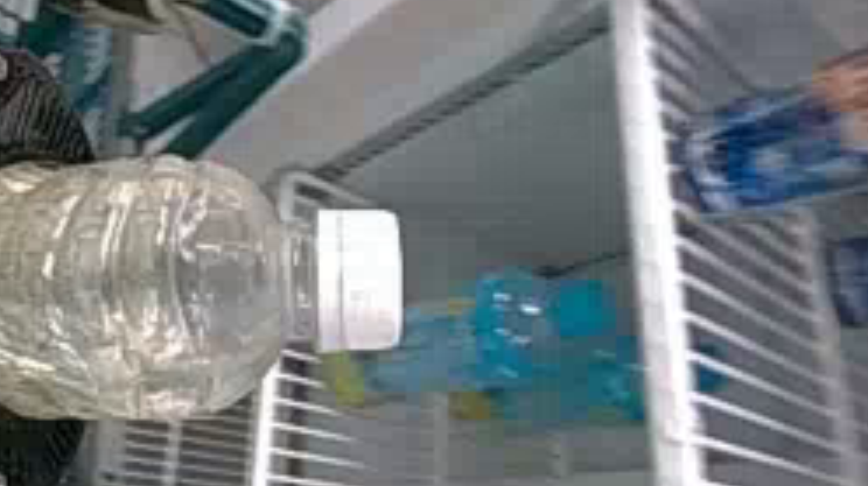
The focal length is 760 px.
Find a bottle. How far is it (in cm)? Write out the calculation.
Location: (96, 288)
Opposite edges: (52, 169), (52, 417)
Size in the image = 417 − 169 = 248 px
Actual size ≈ 4.9 cm
Distance from the camera = focal length × actual size ÷ size in the image = 760 × 4.9 ÷ 248 = 15.0 cm
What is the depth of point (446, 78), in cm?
46.8
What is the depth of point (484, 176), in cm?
58.1
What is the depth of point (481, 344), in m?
0.431
